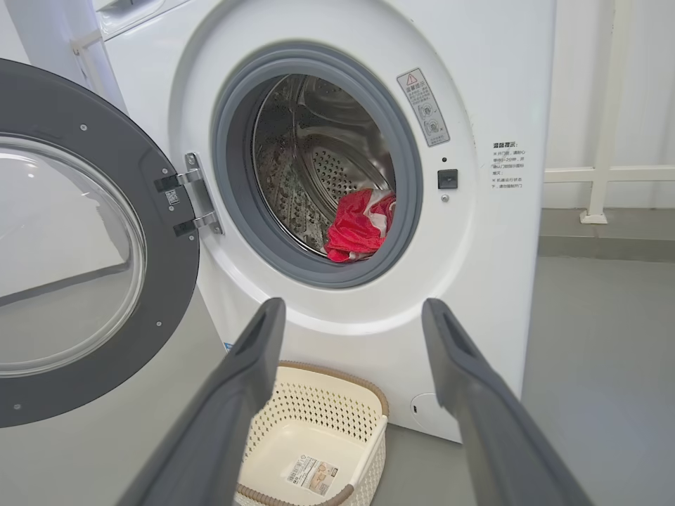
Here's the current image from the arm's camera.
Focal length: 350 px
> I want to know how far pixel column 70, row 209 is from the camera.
0.416 meters
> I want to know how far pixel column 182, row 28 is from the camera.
0.412 meters
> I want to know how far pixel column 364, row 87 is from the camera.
0.362 meters
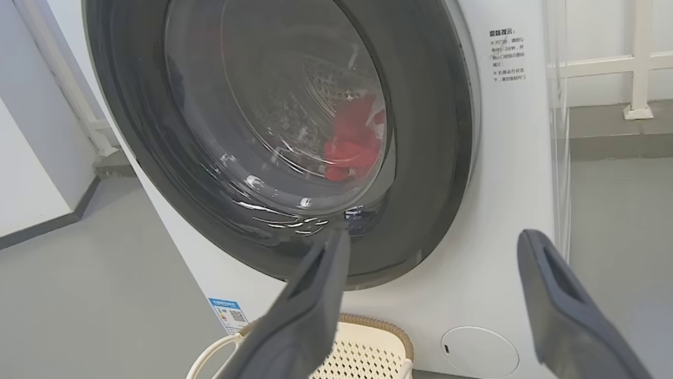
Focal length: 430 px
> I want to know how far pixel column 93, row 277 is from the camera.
1.262 meters
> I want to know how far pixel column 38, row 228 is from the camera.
1.729 meters
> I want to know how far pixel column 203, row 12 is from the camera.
0.480 meters
